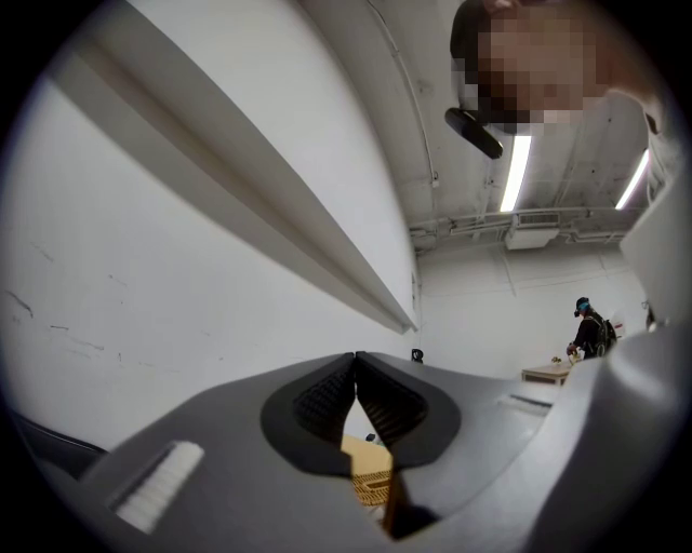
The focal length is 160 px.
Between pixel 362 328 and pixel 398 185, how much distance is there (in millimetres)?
1897

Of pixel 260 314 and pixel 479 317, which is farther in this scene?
pixel 479 317

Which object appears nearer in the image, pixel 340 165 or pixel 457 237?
pixel 340 165

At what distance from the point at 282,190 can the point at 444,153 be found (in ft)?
7.395

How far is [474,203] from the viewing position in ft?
7.061

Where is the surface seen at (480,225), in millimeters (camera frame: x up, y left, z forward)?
(901, -2359, 2398)

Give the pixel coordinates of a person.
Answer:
(589, 329)

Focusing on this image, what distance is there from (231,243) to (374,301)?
1068 mm

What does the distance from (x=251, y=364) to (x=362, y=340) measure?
75.4 cm

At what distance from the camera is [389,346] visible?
1.555m

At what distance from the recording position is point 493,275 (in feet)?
8.241

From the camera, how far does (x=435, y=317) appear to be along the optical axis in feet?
8.986

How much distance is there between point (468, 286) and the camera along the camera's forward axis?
2672 millimetres

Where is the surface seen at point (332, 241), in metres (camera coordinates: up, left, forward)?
(0.130, 0.066, 0.617)

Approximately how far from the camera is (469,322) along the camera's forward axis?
2.433 meters

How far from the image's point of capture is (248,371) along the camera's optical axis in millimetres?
350

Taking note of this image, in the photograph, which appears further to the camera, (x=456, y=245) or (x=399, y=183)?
(x=456, y=245)

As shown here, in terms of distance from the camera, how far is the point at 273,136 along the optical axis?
286mm
